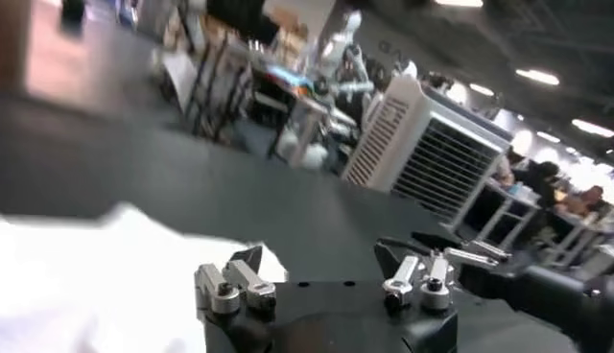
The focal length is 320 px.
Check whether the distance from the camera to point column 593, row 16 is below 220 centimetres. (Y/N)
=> N
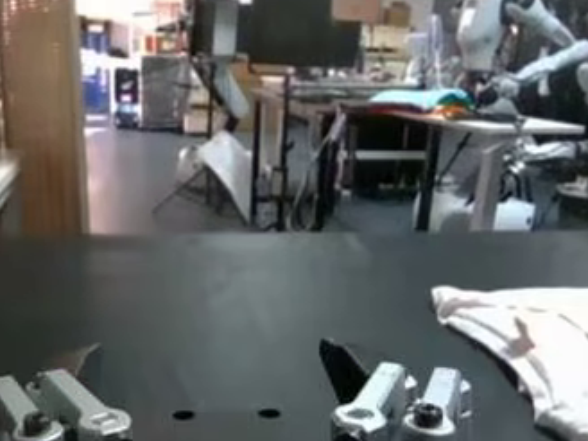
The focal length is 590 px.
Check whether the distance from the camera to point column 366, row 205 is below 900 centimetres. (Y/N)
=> Y
